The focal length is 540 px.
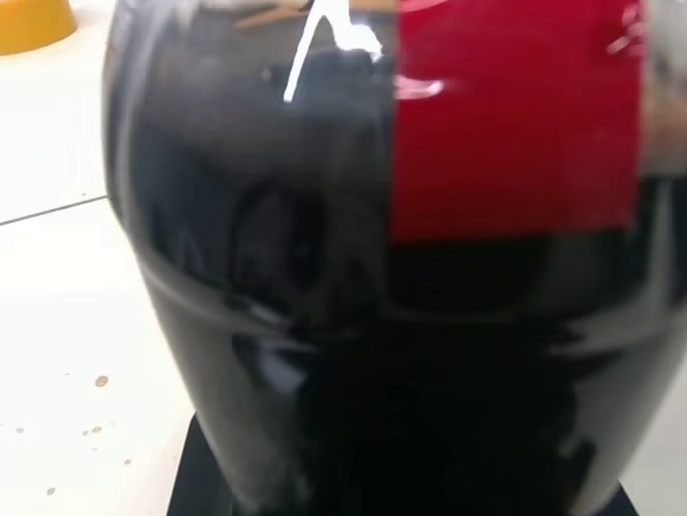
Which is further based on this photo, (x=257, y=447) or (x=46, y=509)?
(x=46, y=509)

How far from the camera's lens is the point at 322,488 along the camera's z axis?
8.2 centimetres

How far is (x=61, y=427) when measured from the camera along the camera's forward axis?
16.1cm

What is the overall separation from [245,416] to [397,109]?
6.7 centimetres

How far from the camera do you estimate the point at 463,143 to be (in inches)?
4.35

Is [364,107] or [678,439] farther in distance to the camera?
[678,439]

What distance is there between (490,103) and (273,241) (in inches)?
2.29

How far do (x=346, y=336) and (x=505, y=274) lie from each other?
3.5cm

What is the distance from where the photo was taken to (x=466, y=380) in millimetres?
91

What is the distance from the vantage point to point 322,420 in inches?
3.42

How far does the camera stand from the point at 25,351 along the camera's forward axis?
0.185 m

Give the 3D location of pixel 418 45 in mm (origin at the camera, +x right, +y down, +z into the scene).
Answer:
(18, -50, 126)

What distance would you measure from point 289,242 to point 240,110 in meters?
0.031

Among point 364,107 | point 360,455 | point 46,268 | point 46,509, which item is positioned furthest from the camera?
point 46,268

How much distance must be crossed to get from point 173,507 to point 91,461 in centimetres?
10.1

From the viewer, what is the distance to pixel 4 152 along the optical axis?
11.70 inches

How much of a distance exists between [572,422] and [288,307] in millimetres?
55

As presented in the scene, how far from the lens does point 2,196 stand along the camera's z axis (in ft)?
0.860

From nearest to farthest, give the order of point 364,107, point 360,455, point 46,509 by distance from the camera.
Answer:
point 360,455 < point 364,107 < point 46,509

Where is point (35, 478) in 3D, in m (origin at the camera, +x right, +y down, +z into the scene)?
(-0.087, 0.063, 0.149)

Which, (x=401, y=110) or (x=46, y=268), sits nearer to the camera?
(x=401, y=110)

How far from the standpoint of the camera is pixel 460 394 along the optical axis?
9.0cm

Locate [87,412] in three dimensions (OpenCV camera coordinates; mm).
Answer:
(-80, 48, 165)
